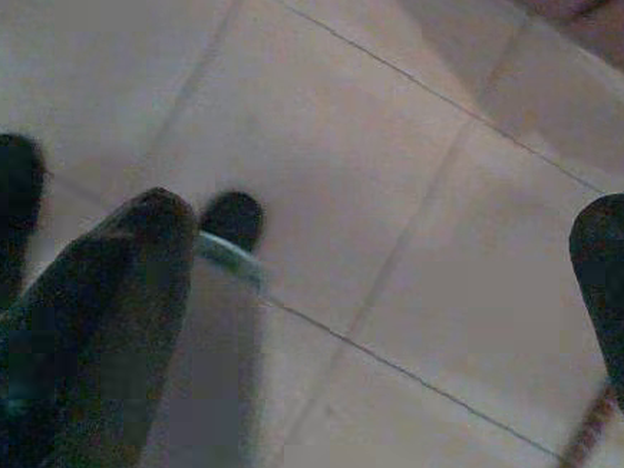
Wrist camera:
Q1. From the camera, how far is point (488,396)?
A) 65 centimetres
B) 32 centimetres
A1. A

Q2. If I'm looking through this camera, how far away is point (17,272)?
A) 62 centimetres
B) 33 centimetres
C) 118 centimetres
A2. A

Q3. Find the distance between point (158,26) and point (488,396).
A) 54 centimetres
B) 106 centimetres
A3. A

